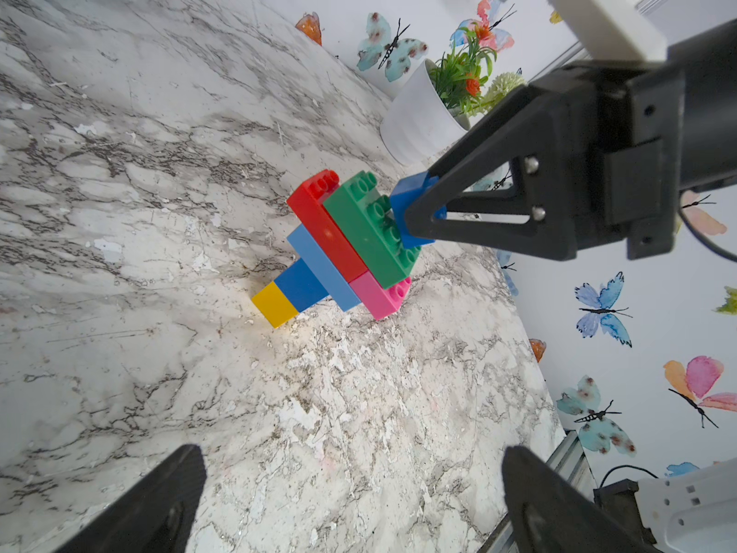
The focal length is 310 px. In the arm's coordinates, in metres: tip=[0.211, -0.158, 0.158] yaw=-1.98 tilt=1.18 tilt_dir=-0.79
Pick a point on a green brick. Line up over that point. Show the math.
Green brick: at (356, 206)
Spot straight below the gripper: (187, 475)
Gap right in the image ≈ 0.011 m
Gap up in the image ≈ 0.111 m
Image right, in the arm's axes = (cos(yaw), sin(yaw)) = (cos(-1.98), sin(-1.98)) = (-0.398, -0.917)
Image up, in the arm's axes = (-sin(yaw), cos(yaw)) = (0.917, -0.398)
Move = gap right * image right + gap up * image up = 0.011 * (-0.398, -0.917) + 0.111 * (0.917, -0.398) = (0.097, -0.054) m
Target = tip + move = (0.211, -0.158) + (0.097, -0.054) = (0.308, -0.212) m
Distance to move = sqrt(0.097^2 + (-0.054)^2) = 0.111 m
Lined up before the move (within 0.02 m)? 0.111 >= 0.02, so no
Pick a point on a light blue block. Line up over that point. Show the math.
Light blue block: at (310, 252)
Spot straight below the gripper: (187, 475)
Gap right in the image ≈ 0.011 m
Gap up in the image ≈ 0.107 m
Image right, in the arm's axes = (cos(yaw), sin(yaw)) = (cos(-1.98), sin(-1.98)) = (-0.398, -0.917)
Image up, in the arm's axes = (-sin(yaw), cos(yaw)) = (0.917, -0.398)
Move = gap right * image right + gap up * image up = 0.011 * (-0.398, -0.917) + 0.107 * (0.917, -0.398) = (0.094, -0.053) m
Target = tip + move = (0.211, -0.158) + (0.094, -0.053) = (0.305, -0.211) m
Distance to move = sqrt(0.094^2 + (-0.053)^2) = 0.108 m
Lined up before the move (within 0.02 m)? 0.108 >= 0.02, so no
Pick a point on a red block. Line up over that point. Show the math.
Red block: at (310, 194)
Spot straight below the gripper: (187, 475)
Gap right in the image ≈ -0.008 m (measured parallel to the ground, though from here the point appears right of the landing spot)
Gap up in the image ≈ 0.120 m
Image right, in the arm's axes = (cos(yaw), sin(yaw)) = (cos(-1.98), sin(-1.98)) = (-0.398, -0.917)
Image up, in the arm's axes = (-sin(yaw), cos(yaw)) = (0.917, -0.398)
Move = gap right * image right + gap up * image up = -0.008 * (-0.398, -0.917) + 0.120 * (0.917, -0.398) = (0.113, -0.040) m
Target = tip + move = (0.211, -0.158) + (0.113, -0.040) = (0.324, -0.198) m
Distance to move = sqrt(0.113^2 + (-0.040)^2) = 0.120 m
Lined up before the move (within 0.02 m)? 0.120 >= 0.02, so no
